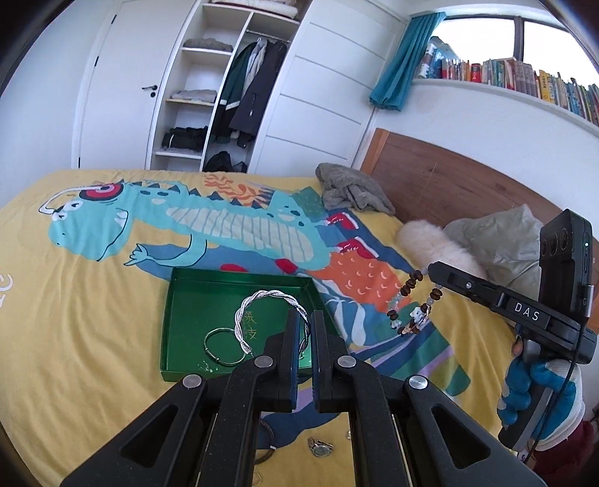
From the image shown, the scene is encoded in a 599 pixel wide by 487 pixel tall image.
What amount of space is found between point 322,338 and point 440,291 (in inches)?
5.78

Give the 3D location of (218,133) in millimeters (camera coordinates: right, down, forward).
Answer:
(-591, -830, 1337)

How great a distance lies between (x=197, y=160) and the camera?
143.6 centimetres

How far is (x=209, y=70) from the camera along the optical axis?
1323 millimetres

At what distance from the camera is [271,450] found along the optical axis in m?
0.214

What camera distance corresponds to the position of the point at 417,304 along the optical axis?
1.635ft

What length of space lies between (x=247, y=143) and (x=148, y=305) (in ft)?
5.001

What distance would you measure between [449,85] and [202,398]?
4.907 ft

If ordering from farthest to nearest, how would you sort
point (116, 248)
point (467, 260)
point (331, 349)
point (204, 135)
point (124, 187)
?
point (204, 135)
point (124, 187)
point (467, 260)
point (116, 248)
point (331, 349)

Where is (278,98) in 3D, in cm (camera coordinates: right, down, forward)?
(-16.7, -100.2, 122.1)

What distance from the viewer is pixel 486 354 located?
331 millimetres

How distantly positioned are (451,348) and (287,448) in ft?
1.212

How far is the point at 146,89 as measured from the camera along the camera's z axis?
121.0 cm

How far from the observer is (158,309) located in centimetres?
33.5

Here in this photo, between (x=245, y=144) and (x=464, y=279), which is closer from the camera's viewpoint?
(x=464, y=279)

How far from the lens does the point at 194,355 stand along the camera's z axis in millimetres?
300

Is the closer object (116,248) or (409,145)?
(116,248)

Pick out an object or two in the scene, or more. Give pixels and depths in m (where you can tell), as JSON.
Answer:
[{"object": "wooden headboard", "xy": [449, 180], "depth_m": 0.845}, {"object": "beaded bracelet", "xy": [412, 307]}, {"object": "twisted silver bangle", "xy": [262, 300]}, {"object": "green tray", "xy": [180, 285], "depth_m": 0.400}, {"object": "fluffy white cushion", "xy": [434, 244], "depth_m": 0.575}, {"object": "plain silver bangle", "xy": [221, 348]}]
